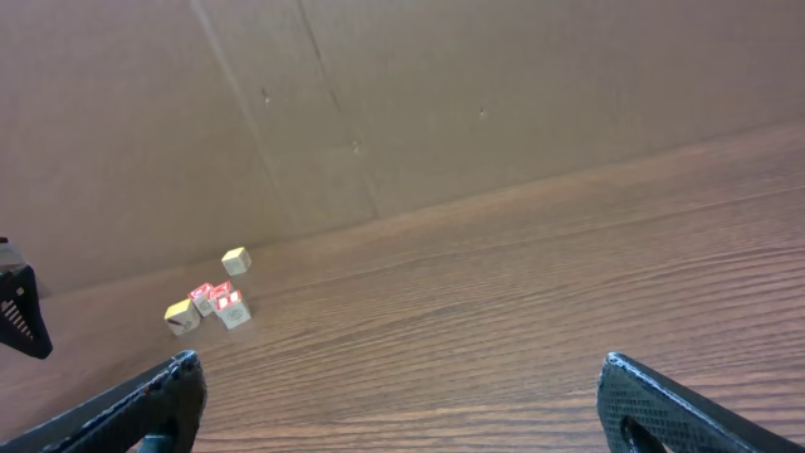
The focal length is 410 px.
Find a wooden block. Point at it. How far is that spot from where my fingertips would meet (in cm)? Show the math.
Where the fingertips would meet: at (398, 374), depth: about 9.5 cm
Wooden block: at (183, 318), depth: about 51.7 cm
Forward = object depth - fingertip depth = 51.7 - 9.5 = 42.2 cm
Right of the fingertips: about -27.5 cm
Down from the fingertips: about 8.5 cm
Total distance = sqrt(forward^2 + right^2 + down^2) = sqrt(42.2^2 + (-27.5)^2 + 8.5^2) = 51.1 cm
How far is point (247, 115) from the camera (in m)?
0.61
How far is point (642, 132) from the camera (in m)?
0.55
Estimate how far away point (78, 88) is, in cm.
63.1
